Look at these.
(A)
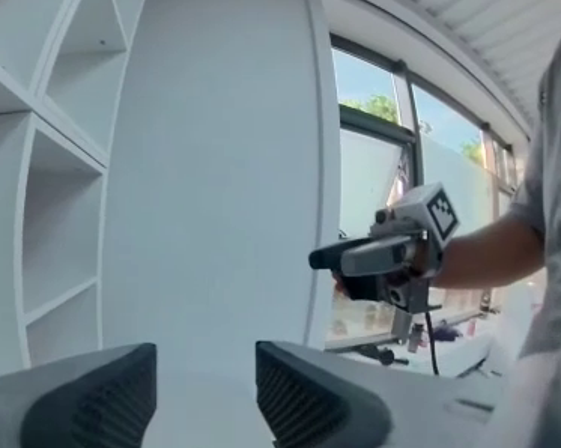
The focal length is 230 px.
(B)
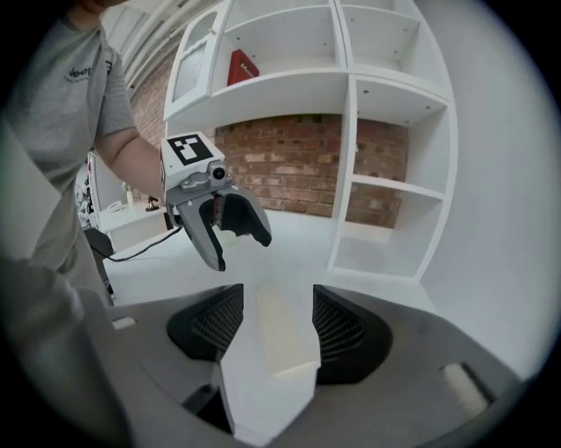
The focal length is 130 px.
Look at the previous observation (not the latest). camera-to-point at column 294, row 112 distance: 96.3 cm
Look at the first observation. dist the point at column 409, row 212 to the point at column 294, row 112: 82.4 cm
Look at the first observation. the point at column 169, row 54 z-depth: 74.3 cm
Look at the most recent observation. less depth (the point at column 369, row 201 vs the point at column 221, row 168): the point at column 221, row 168
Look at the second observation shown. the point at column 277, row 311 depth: 23.7 cm
